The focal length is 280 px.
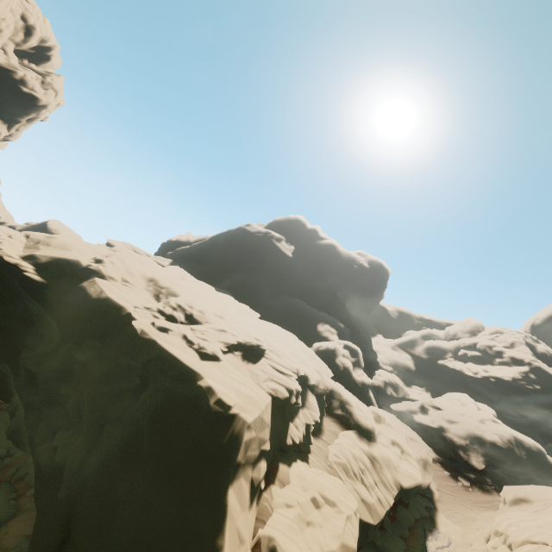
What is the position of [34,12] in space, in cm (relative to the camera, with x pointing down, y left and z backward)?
(-4269, 3906, -4472)

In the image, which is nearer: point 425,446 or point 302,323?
point 425,446

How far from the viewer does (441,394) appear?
209ft

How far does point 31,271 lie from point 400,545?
99.0ft

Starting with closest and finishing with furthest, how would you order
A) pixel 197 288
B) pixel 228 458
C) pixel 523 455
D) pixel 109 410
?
pixel 228 458 → pixel 109 410 → pixel 197 288 → pixel 523 455

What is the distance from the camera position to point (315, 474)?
16.7 meters

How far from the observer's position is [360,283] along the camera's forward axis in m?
62.8

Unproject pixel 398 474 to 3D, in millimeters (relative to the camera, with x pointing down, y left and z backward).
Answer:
(16252, -10047, -22562)

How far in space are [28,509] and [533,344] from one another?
83.2 metres

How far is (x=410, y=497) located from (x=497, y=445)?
20.2 m

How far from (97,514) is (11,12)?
66134 millimetres

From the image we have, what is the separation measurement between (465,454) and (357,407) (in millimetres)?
18574

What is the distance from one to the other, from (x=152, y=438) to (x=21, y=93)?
6352 centimetres

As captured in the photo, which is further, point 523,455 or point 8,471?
point 523,455

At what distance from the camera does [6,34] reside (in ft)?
137

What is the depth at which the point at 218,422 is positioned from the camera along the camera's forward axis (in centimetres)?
1305

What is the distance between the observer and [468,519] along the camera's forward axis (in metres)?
25.0

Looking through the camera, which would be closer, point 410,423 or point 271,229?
point 410,423

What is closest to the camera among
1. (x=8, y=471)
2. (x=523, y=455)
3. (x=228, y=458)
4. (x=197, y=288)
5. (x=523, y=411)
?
(x=228, y=458)

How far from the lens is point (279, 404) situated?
17.3 metres

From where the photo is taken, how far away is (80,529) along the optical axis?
975 cm

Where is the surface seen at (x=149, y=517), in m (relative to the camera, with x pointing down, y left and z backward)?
(8.83, 4.61, -10.07)

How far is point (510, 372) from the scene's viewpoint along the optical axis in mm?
51562
